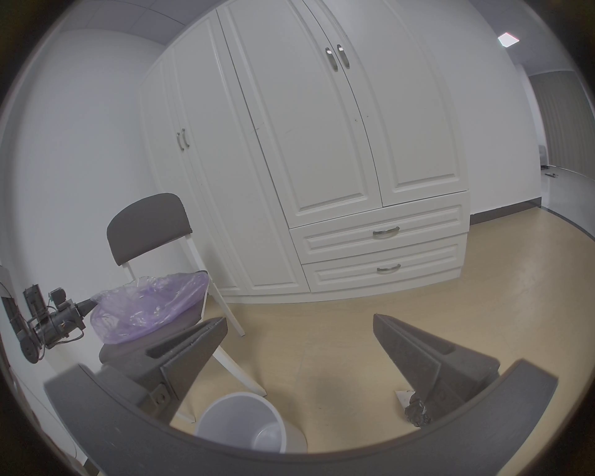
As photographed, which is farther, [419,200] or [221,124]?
[221,124]

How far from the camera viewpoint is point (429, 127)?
40.7 centimetres

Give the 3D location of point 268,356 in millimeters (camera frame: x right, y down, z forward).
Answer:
(-129, 521, 605)

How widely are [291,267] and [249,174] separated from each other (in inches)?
18.73

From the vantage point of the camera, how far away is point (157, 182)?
0.790 meters

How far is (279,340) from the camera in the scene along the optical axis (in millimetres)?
683

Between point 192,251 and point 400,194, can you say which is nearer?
point 400,194

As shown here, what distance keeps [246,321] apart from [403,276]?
2.883 feet

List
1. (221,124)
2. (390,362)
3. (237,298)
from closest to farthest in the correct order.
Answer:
1. (390,362)
2. (221,124)
3. (237,298)

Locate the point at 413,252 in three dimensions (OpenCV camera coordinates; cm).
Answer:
(50.1, 5.8, 60.2)

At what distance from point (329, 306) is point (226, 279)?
2.121 ft

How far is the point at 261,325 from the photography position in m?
0.801

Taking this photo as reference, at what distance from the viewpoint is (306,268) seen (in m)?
0.771

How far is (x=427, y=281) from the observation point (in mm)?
645

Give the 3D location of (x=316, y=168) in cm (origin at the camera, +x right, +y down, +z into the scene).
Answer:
(7.0, -26.6, 57.8)

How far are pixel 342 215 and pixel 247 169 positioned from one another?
0.442m

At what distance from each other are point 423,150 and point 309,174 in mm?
447

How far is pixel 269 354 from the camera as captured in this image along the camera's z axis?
2.024 feet

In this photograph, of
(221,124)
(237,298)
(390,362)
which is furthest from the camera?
(237,298)

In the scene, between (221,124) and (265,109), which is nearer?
(265,109)

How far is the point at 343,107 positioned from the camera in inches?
18.21

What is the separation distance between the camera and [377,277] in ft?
2.293

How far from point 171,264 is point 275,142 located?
114.3 cm
